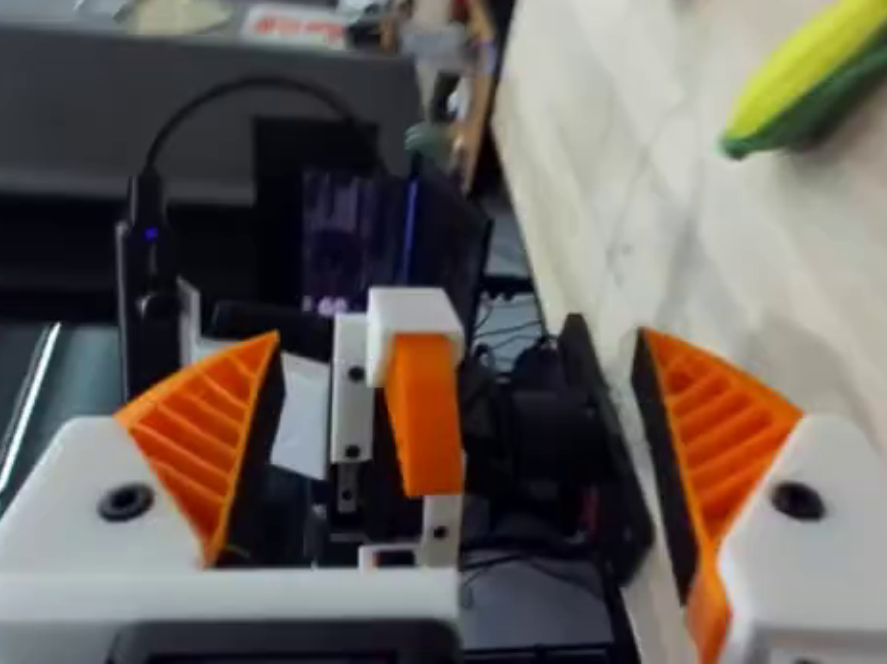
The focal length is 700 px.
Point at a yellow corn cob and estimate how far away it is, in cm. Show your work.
Location: (818, 60)
Endpoints: (790, 35), (852, 106)
Size in pixels = √((852 - 790)² + (106 - 35)²) = 94 px
Real size ≈ 3.7 cm
Depth = focal length × real size / size in pixels = 700 × 3.7 / 94 = 27.6 cm
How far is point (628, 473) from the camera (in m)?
0.450
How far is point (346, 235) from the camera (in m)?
1.245
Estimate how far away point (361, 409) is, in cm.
32.3
